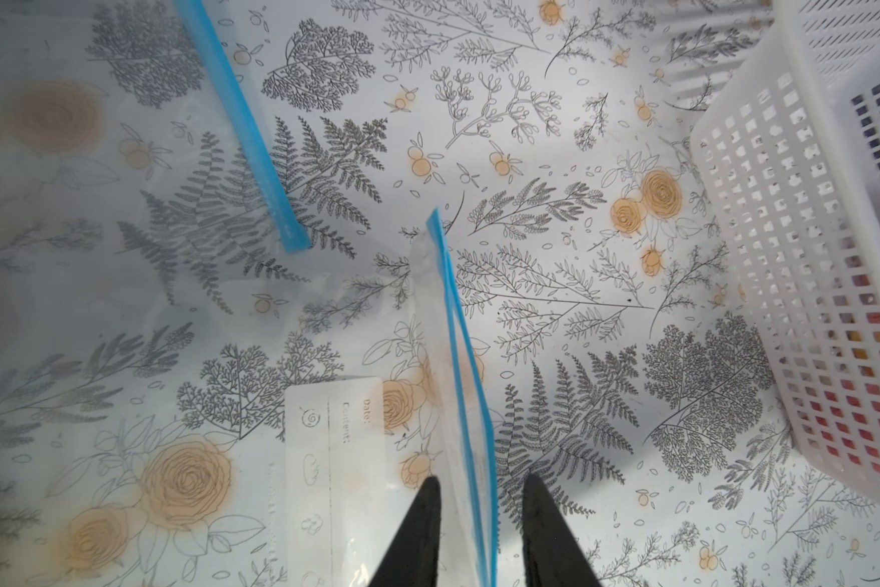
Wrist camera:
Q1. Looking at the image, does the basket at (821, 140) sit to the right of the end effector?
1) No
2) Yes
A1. 2

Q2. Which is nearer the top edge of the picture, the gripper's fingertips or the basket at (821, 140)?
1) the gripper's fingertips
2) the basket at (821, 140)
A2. 2

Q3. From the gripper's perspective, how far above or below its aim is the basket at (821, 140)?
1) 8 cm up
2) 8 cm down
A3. 1

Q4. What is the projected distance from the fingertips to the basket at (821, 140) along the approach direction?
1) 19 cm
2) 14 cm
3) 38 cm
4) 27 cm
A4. 2

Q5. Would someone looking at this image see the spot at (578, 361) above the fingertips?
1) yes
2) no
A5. 1

